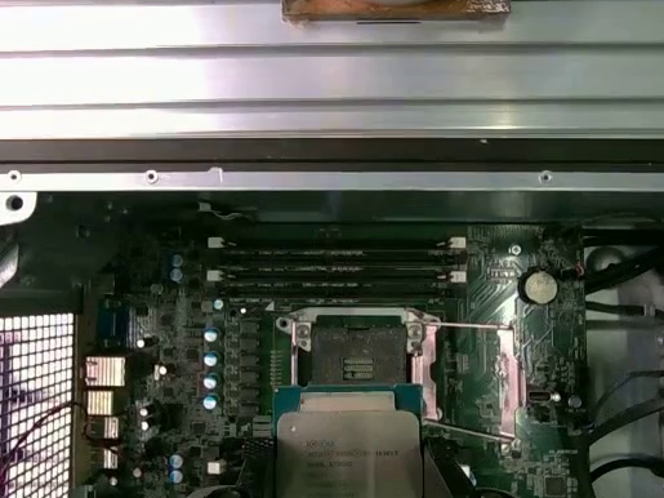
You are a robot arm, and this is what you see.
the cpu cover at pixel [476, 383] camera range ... 320 mm.
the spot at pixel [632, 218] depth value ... 306 mm.
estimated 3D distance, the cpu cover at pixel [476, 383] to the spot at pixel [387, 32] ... 241 mm.
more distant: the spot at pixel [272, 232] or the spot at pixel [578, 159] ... The spot at pixel [272, 232].
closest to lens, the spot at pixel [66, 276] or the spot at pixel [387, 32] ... The spot at pixel [66, 276].
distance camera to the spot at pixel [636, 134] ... 349 mm.
